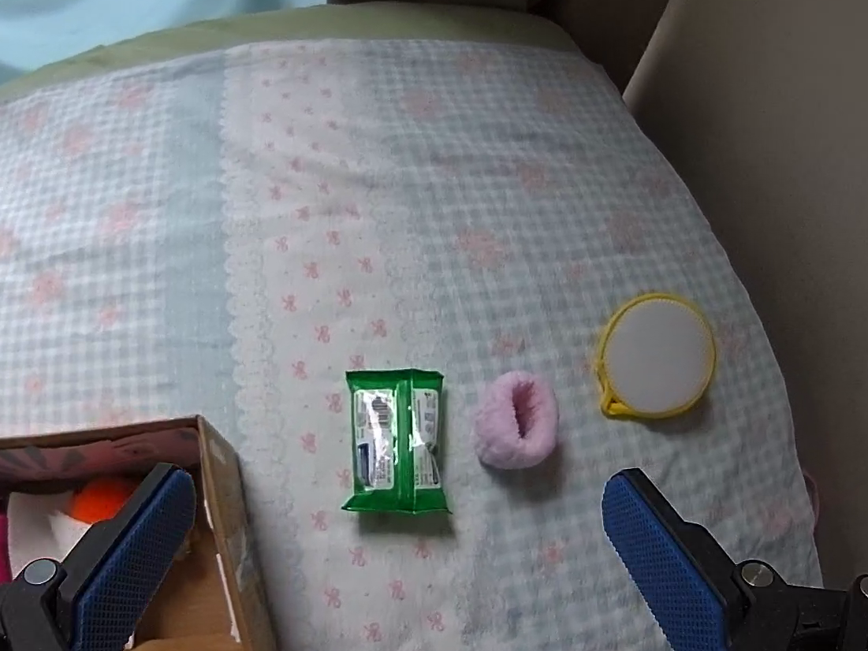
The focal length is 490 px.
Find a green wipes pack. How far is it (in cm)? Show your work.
Position in the image: (397, 441)
Opposite edges: (352, 440), (439, 442)
Apparent size = sqrt((439 - 352)^2 + (442 - 440)^2) = 87 px
Actual size: about 6.5 cm
Distance = focal length * actual size / apparent size = 490 * 6.5 / 87 = 36.6 cm
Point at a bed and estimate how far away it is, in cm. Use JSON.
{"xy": [86, 244], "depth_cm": 41.2}
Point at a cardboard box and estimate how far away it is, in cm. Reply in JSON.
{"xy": [236, 544], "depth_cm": 26.6}
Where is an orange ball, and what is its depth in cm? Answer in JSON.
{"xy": [106, 500], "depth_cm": 27.7}
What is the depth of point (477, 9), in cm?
65.9
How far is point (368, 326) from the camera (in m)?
0.415
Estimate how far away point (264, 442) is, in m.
0.369
